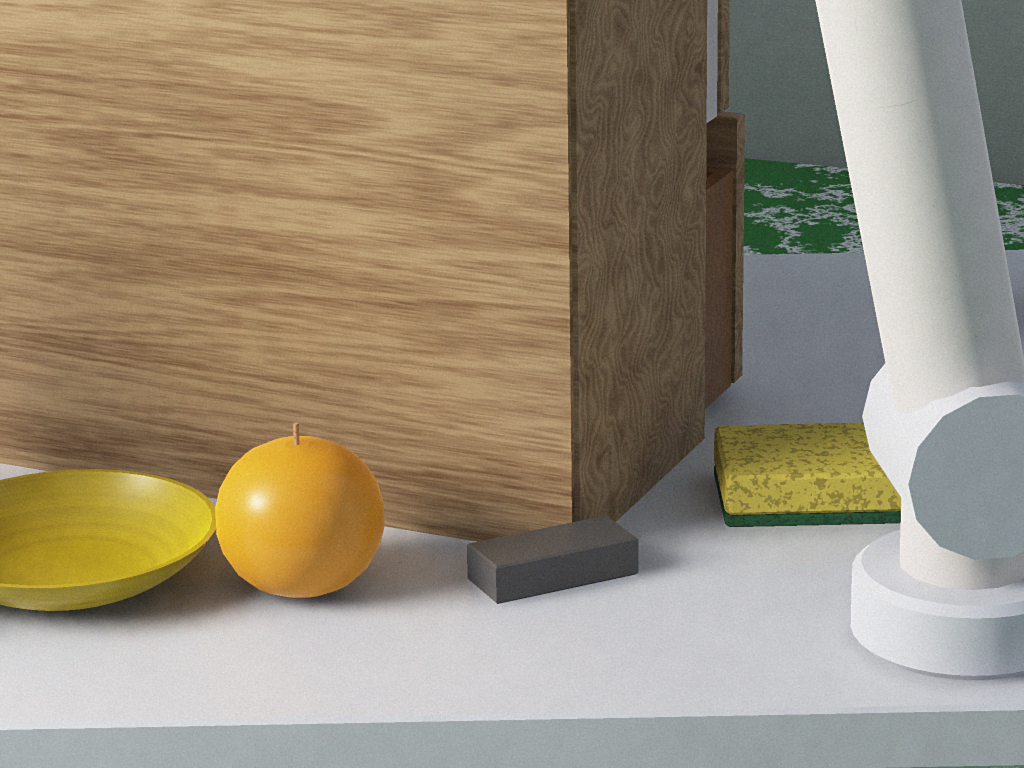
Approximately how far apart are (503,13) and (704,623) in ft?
0.95

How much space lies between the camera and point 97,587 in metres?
1.33

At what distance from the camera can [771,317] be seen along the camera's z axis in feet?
5.72

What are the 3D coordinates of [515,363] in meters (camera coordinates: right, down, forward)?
(0.002, -0.010, 1.399)

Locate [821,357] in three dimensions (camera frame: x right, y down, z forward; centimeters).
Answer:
(17.3, -1.5, 167.8)

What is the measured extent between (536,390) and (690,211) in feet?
0.51

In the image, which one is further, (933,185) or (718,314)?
(718,314)

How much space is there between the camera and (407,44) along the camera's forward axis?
1.37m

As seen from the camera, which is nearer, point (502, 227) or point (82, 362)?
point (502, 227)

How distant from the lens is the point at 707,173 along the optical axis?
1.58 meters

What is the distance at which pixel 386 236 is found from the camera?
1.41 metres

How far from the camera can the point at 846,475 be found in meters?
1.44

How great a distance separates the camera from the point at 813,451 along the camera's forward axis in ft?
4.83

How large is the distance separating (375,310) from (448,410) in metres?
0.06

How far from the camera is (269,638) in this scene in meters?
1.34

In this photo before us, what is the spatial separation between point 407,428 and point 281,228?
113 mm

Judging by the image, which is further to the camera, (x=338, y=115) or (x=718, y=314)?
(x=718, y=314)

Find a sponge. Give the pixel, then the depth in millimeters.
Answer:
[801,476], 1443 millimeters
